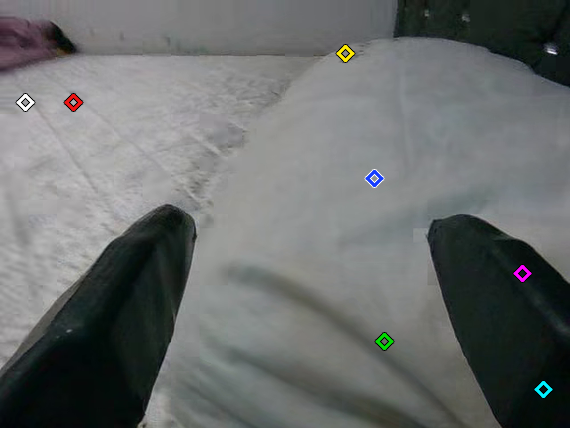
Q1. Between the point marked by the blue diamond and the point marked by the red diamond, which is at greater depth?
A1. The more distant is the point marked by the red diamond.

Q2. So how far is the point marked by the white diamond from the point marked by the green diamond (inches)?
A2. Around 40.8 inches, point to point.

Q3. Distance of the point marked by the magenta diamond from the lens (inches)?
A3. About 2.7 inches.

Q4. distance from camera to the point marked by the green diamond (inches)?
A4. The point marked by the green diamond sits about 5.7 inches away.

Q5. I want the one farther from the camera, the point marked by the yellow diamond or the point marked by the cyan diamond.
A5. Probably the point marked by the yellow diamond.

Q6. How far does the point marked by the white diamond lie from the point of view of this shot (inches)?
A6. I'd estimate 34.5 inches.

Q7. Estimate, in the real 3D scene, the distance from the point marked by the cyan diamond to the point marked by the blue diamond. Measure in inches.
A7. Roughly 5.5 inches.

